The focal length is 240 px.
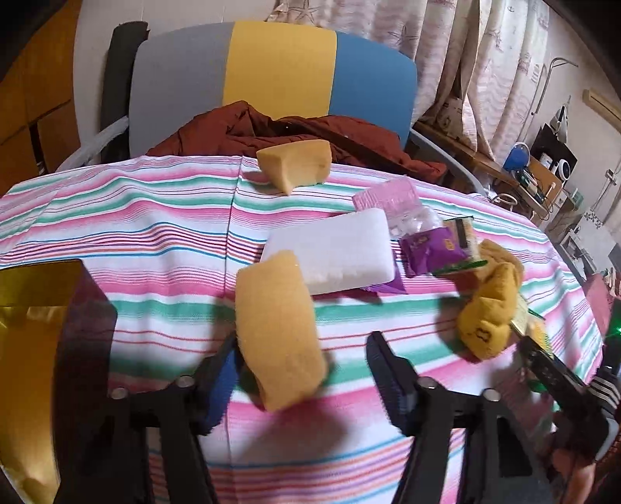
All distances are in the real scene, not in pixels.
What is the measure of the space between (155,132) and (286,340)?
36.65 inches

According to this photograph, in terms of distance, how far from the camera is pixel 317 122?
1.443 ft

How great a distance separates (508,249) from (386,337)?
1.166ft

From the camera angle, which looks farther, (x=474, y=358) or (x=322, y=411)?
(x=474, y=358)

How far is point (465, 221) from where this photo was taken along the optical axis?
248mm

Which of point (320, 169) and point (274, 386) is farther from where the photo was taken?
point (320, 169)

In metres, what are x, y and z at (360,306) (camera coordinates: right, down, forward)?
(0.043, 0.027, 0.179)

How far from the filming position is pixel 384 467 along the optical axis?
0.100 m

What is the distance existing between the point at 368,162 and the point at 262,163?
285 mm

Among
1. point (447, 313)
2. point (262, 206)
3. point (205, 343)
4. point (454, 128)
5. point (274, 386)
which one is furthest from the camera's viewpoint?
point (454, 128)

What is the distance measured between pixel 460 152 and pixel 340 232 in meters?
1.044

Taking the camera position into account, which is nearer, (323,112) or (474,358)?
(474,358)

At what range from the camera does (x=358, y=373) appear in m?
0.142

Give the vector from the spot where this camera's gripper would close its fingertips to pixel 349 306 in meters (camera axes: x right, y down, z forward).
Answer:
(0.034, -0.008, 0.047)

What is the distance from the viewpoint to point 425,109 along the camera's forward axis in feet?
2.972

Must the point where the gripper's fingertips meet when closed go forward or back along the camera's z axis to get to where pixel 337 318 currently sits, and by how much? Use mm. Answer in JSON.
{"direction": "forward", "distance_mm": 38}

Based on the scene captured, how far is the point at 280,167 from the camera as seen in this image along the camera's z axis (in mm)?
237

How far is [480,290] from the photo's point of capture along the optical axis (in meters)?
0.165

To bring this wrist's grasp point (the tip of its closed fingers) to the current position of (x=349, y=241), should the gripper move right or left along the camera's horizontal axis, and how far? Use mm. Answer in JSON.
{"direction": "right", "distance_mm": 29}

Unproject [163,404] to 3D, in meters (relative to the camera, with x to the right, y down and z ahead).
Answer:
(-0.048, 0.045, 0.061)

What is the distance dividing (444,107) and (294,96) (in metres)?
0.861

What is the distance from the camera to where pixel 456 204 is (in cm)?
36.4

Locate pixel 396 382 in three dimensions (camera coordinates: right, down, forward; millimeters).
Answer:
(34, 41, 77)

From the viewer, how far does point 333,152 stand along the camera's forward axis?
443 mm

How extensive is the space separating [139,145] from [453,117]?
1433mm

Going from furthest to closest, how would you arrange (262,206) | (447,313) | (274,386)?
1. (262,206)
2. (447,313)
3. (274,386)

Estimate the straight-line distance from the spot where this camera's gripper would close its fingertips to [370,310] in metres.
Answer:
0.070
